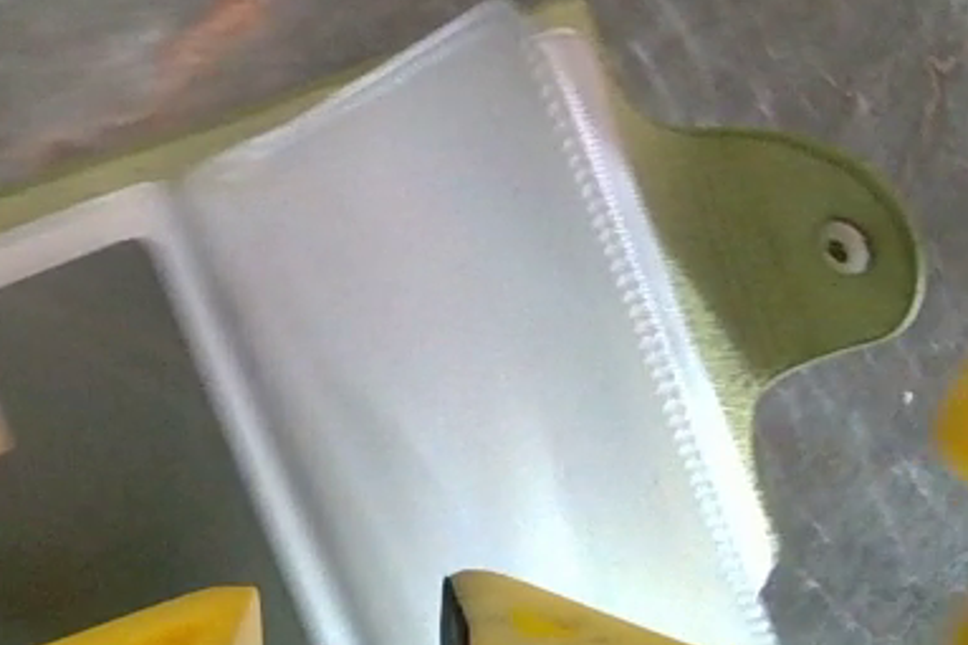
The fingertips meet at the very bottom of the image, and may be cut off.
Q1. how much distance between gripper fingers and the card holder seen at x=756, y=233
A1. 0.116 metres

